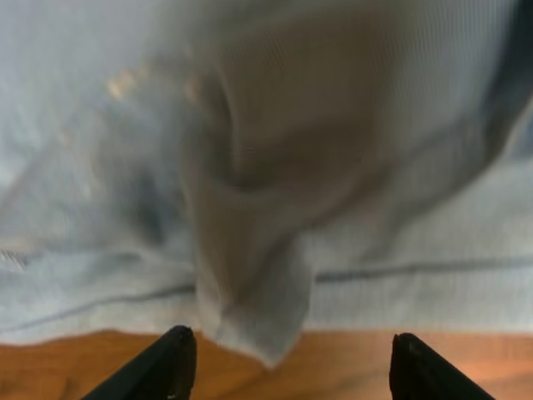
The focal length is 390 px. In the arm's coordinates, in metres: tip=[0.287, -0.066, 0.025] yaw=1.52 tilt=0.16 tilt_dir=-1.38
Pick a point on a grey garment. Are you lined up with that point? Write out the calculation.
Grey garment: at (250, 166)
Going straight down, the gripper lands at: (307, 273)
Error right in the picture ≈ -0.017 m
Error up in the picture ≈ 0.034 m
Picture right, in the arm's axes = (cos(yaw), sin(yaw)) = (cos(1.52), sin(1.52)) = (0.051, 0.999)
Picture up, in the arm's axes = (-sin(yaw), cos(yaw)) = (-0.999, 0.051)
Move = error right · picture right + error up · picture up = -0.017 · (0.051, 0.999) + 0.034 · (-0.999, 0.051) = (-0.035, -0.015) m
New position = tip + move = (0.287, -0.066) + (-0.035, -0.015) = (0.252, -0.081) m
Length of the move = √((-0.035)² + (-0.015)²) = 0.038 m
Lined up (within 0.02 m)? 0.038 ≥ 0.02, so no
